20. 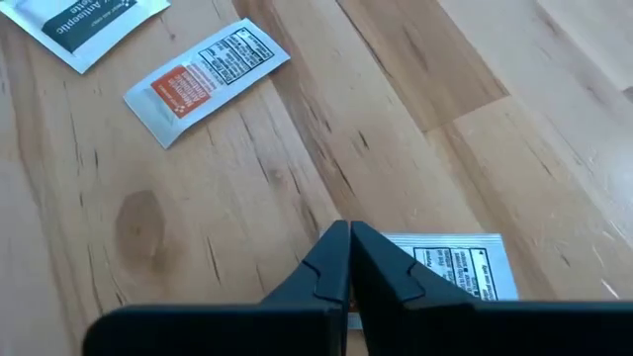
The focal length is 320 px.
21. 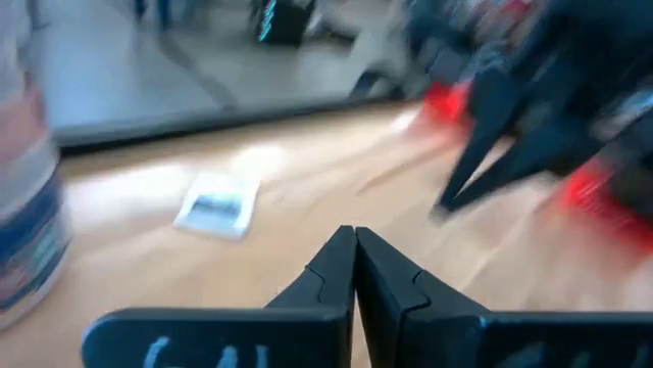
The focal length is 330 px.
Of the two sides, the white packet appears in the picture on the left.
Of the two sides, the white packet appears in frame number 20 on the left.
